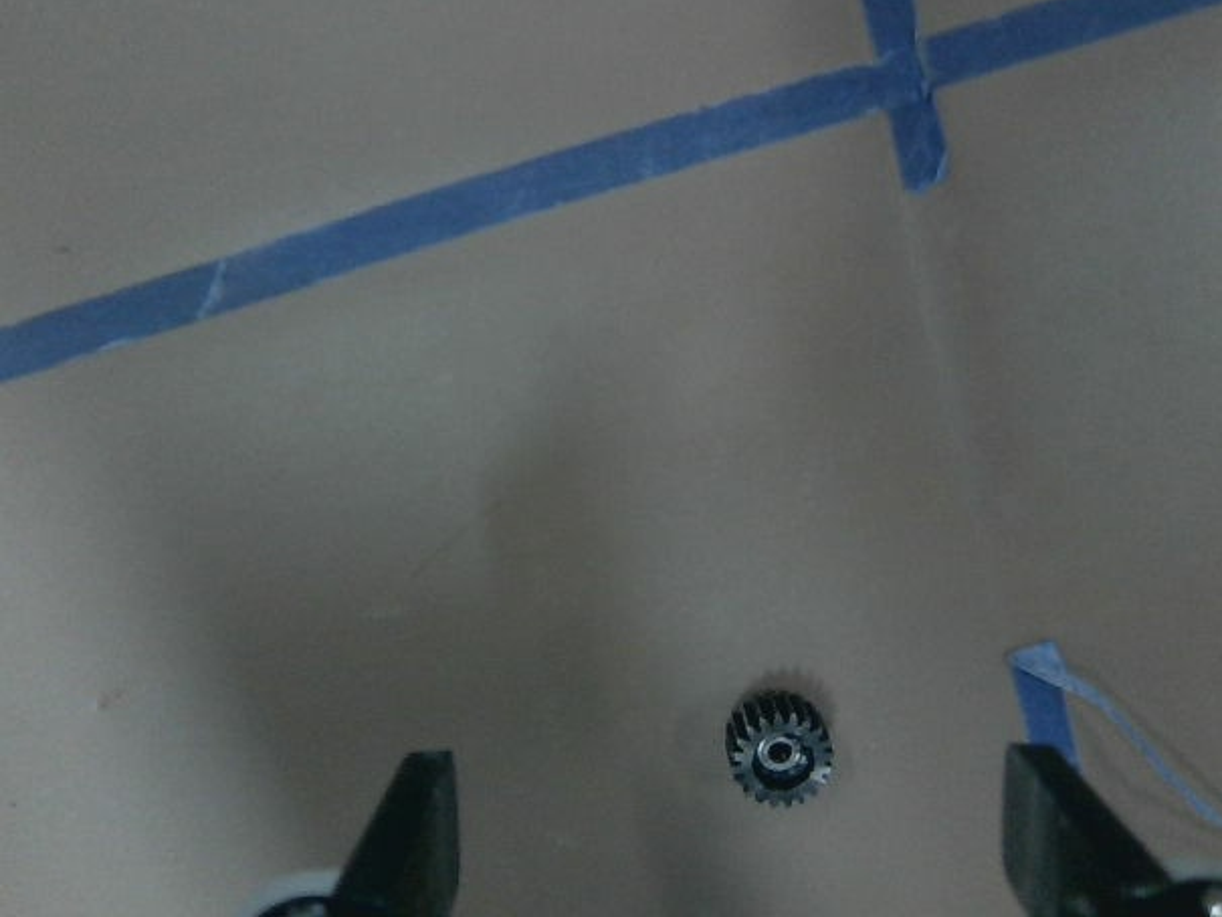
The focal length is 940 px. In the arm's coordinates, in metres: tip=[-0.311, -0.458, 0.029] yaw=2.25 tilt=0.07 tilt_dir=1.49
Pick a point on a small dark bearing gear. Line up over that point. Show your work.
Small dark bearing gear: pixel (778, 740)
Going straight down, the gripper lands at: (699, 669)
Offset right in the image ~ 0.016 m
Offset up in the image ~ -0.015 m
Image right, in the arm's axes = (cos(yaw), sin(yaw)) = (cos(2.25), sin(2.25)) = (-0.628, 0.778)
Image up, in the arm's axes = (-sin(yaw), cos(yaw)) = (-0.778, -0.628)
Move = offset right * image right + offset up * image up = 0.016 * (-0.628, 0.778) + (-0.015) * (-0.778, -0.628) = (0.002, 0.022) m
New position = tip + move = (-0.311, -0.458) + (0.002, 0.022) = (-0.309, -0.436) m
Distance to move = sqrt(0.002**2 + 0.022**2) = 0.022 m
Lined up already (within 0.02 m)? 0.022 >= 0.02, so no
